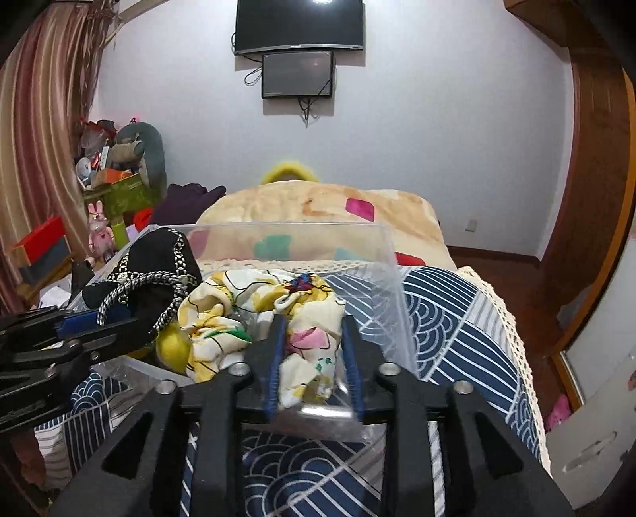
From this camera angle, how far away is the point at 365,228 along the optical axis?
20.8 centimetres

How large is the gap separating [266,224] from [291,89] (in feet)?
4.15

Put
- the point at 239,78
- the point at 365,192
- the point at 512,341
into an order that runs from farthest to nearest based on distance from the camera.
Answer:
the point at 239,78 > the point at 365,192 > the point at 512,341

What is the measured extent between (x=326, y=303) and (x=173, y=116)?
177.5 cm

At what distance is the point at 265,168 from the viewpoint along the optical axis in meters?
1.43

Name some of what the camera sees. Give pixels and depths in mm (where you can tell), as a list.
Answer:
- wall-mounted TV (298,26)
- yellow floral scrunchie (258,306): 123 mm

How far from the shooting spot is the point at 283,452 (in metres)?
0.12

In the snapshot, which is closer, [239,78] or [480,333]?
[480,333]

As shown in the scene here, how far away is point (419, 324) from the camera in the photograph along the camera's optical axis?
0.18 metres

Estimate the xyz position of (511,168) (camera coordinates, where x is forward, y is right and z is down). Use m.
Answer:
(1.186, 1.396, -0.666)

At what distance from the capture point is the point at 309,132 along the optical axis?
4.233 ft

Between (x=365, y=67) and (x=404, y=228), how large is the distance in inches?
42.33

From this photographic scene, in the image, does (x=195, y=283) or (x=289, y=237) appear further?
(x=289, y=237)

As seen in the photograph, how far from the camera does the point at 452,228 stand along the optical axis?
1.51 meters

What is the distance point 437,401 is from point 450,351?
0.12 m

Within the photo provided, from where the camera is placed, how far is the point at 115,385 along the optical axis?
14.6 cm

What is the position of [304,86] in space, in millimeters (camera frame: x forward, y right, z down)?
(1076, -34, -958)

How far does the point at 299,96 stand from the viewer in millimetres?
1128
